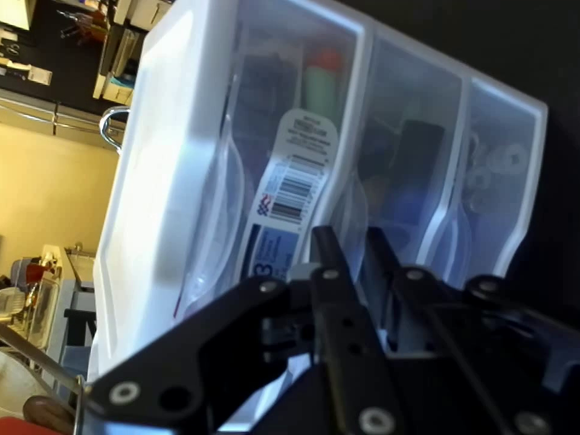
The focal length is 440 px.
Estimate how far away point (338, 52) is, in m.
0.166
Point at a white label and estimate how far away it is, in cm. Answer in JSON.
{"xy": [299, 168], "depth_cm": 16.7}
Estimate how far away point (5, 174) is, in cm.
342.0
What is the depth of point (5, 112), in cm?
325.2
